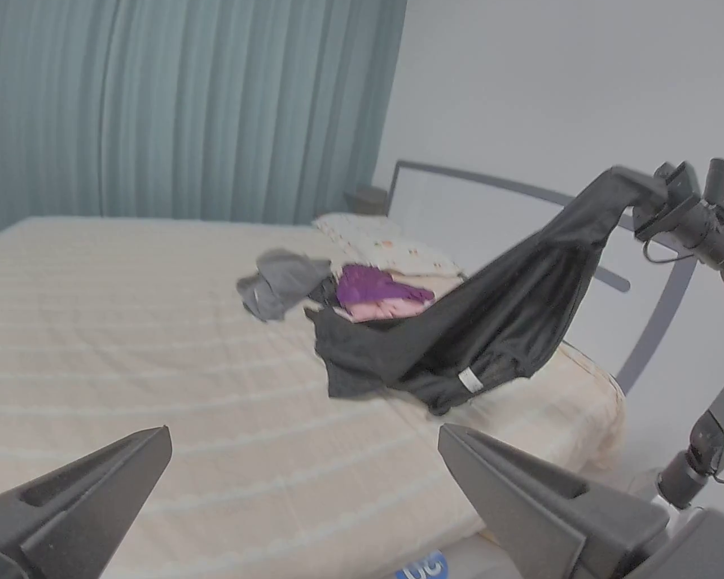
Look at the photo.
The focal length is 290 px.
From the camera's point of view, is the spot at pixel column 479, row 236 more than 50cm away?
yes

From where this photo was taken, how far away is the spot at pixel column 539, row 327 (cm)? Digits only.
34.5

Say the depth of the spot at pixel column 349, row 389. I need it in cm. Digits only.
49.3

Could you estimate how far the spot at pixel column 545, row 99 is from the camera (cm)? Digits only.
88.7

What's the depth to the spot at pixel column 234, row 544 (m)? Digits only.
0.226

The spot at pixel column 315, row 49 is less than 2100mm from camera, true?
yes

